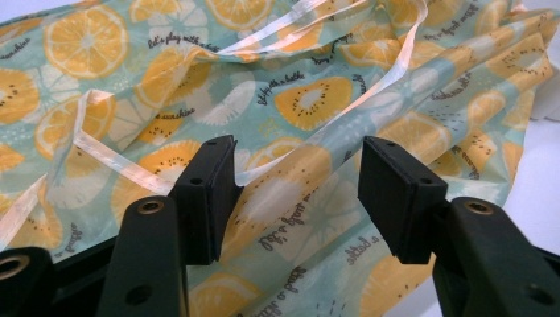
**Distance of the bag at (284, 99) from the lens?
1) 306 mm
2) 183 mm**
2) 183 mm

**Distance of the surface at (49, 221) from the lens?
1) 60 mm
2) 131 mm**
2) 131 mm

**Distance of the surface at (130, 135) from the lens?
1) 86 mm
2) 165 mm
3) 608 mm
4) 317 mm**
2) 165 mm

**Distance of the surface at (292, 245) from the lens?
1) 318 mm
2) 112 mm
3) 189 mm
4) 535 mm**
2) 112 mm

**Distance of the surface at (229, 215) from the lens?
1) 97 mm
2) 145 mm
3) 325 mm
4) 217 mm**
1) 97 mm

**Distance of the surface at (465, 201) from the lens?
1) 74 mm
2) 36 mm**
1) 74 mm

